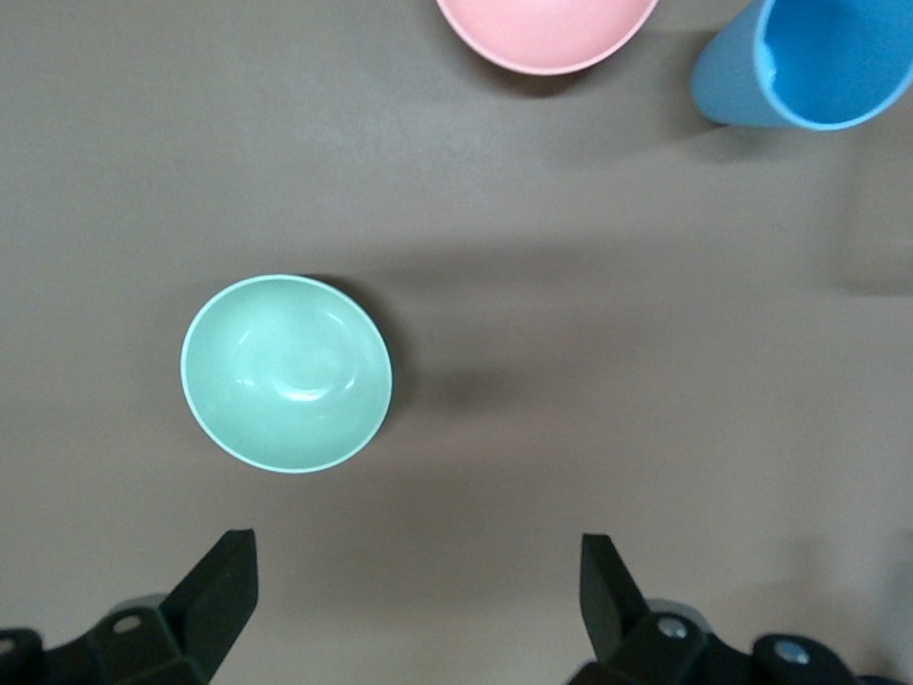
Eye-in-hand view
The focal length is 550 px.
If the robot's leftward approach in the camera view was meant to end in line with the blue cup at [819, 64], which error did it make, overshot or stopped short?
=> overshot
Sliding the blue cup straight sideways out of the frame, which way is the longer trip, left or right?
=> left
Does a rightward nudge carry the green bowl at [287, 374] away from the centre or toward the centre of the image?
=> toward the centre
